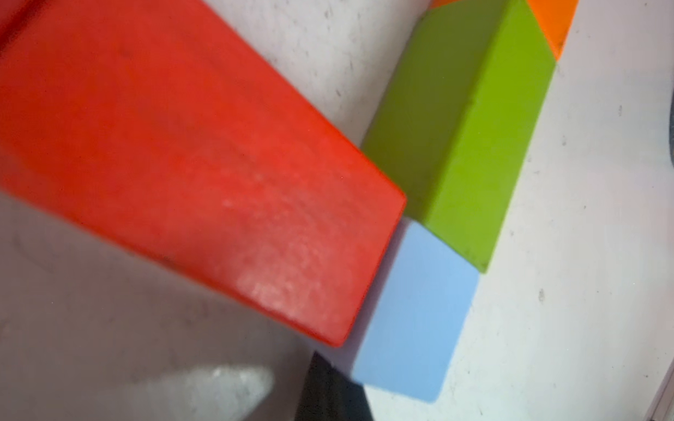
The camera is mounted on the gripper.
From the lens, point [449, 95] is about 8.2 centimeters away.
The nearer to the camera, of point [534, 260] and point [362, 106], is point [362, 106].
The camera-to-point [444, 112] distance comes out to 8.1 centimeters.
